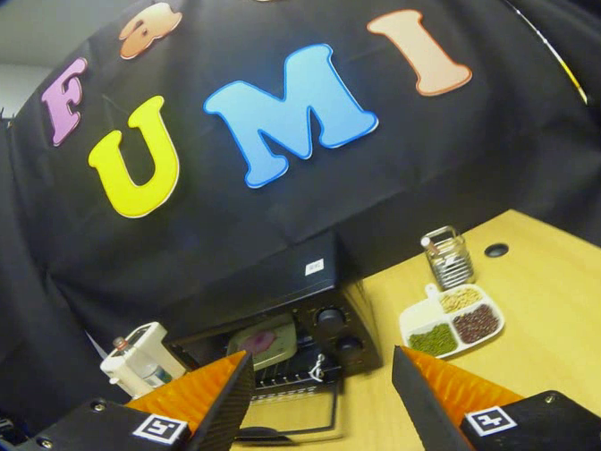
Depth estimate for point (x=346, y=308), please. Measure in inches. 13.8
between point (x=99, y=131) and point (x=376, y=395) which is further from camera point (x=99, y=131)
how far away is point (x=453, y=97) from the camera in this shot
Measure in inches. 21.9
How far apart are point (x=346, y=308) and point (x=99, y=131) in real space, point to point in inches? 35.8
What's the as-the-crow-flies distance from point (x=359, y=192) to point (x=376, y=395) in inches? 18.9
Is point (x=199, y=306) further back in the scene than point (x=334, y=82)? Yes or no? no
